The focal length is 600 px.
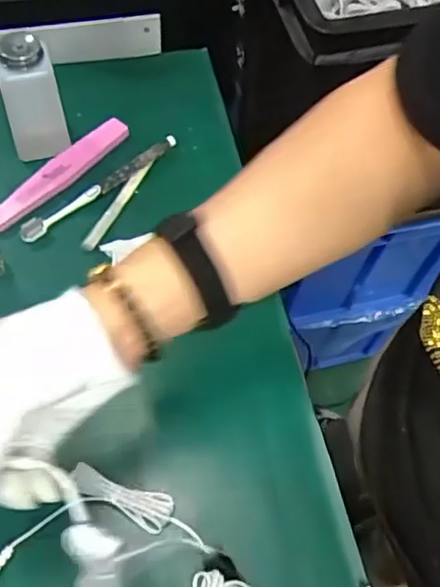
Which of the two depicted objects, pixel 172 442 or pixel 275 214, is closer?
pixel 275 214

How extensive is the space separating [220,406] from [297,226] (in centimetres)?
25.1

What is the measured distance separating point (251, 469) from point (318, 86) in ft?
1.684

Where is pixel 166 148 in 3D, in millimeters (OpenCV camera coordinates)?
(-56, -150, 614)

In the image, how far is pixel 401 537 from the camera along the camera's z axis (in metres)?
0.419

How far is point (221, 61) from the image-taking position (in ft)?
2.529

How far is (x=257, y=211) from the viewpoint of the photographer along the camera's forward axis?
0.334 metres

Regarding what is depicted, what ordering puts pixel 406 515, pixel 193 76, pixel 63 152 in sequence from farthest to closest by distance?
pixel 193 76
pixel 63 152
pixel 406 515

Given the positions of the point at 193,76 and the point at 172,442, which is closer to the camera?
the point at 172,442

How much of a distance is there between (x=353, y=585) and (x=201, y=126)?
0.460m

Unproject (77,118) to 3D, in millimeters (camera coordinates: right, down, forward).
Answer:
(-156, -191, 647)

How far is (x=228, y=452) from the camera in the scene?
53.4cm

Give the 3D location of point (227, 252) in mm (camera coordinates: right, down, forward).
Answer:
(4, -23, 335)

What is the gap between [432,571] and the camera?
39.6cm

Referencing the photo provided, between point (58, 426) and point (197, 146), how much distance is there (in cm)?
38.8

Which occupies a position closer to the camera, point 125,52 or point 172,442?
point 172,442

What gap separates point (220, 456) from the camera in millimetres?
534

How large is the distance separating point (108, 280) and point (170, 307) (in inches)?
1.44

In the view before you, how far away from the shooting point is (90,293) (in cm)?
31.3

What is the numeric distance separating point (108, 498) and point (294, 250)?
247 mm

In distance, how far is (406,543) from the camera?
0.415m

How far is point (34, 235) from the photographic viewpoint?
0.561m

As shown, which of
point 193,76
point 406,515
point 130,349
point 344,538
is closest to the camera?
point 130,349
